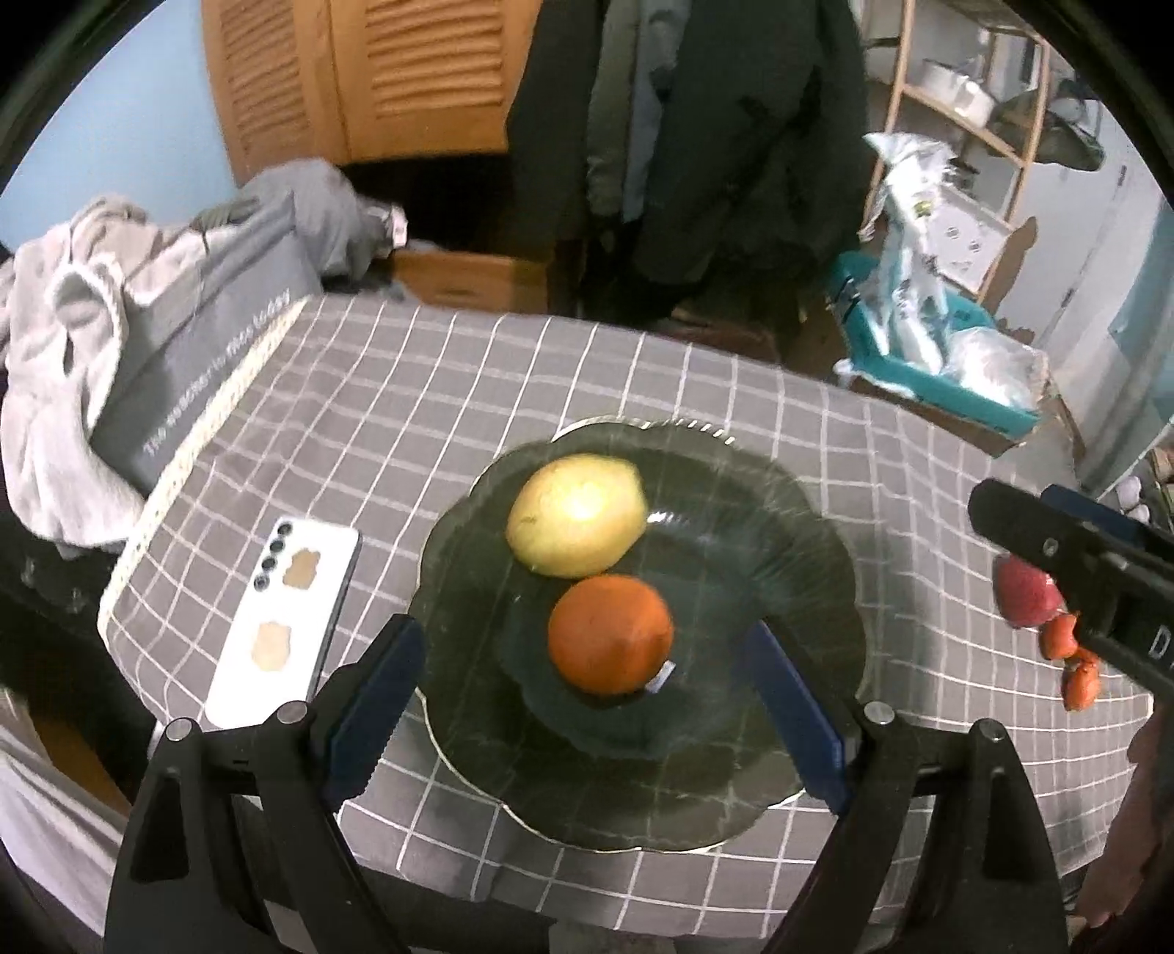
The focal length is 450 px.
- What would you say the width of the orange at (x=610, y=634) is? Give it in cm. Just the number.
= 6.3
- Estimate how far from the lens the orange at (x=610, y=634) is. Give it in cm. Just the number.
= 20.5
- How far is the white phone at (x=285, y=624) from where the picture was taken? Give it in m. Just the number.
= 0.228
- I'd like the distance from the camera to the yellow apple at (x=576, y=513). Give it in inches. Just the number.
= 9.1
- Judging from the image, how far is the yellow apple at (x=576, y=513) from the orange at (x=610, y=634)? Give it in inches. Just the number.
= 2.5
